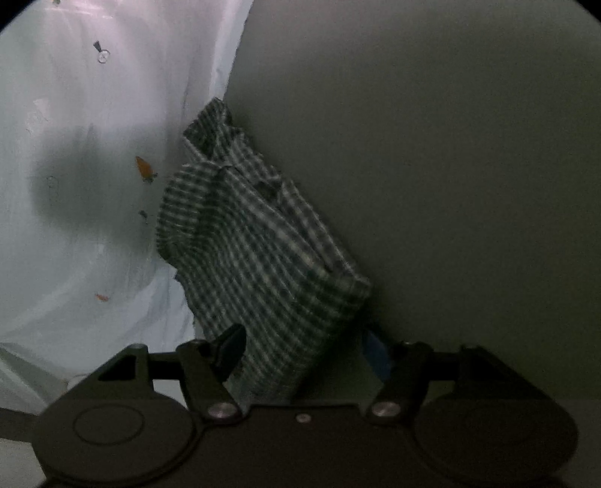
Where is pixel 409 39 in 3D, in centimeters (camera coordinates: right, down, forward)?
(5.5, -11.9, 10.8)

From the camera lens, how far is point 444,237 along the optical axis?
0.112 m

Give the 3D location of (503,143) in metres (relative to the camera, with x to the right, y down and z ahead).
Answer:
(0.075, -0.045, 0.081)

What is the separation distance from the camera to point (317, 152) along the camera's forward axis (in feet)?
0.650

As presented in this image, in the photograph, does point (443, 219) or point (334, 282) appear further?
point (334, 282)

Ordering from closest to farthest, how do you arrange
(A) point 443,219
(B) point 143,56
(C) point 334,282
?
(A) point 443,219
(C) point 334,282
(B) point 143,56

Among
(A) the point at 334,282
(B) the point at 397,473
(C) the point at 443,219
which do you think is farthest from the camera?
(A) the point at 334,282

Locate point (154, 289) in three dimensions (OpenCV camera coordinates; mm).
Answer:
(-425, 80, 700)

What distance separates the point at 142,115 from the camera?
415 mm

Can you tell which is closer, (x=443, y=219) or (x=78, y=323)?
(x=443, y=219)

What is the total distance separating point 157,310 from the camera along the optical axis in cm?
75.2

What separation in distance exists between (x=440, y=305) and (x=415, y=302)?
14 mm

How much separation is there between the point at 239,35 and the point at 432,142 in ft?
1.597

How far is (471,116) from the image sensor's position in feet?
0.298

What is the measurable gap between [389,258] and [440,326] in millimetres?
45

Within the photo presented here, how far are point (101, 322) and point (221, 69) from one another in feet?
2.460

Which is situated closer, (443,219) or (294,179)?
(443,219)

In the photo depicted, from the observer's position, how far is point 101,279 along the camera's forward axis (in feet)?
1.919

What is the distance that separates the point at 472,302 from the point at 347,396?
0.117 m

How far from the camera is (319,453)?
0.044 m

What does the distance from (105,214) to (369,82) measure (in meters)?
0.600

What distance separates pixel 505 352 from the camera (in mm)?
86

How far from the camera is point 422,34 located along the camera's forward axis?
100 millimetres
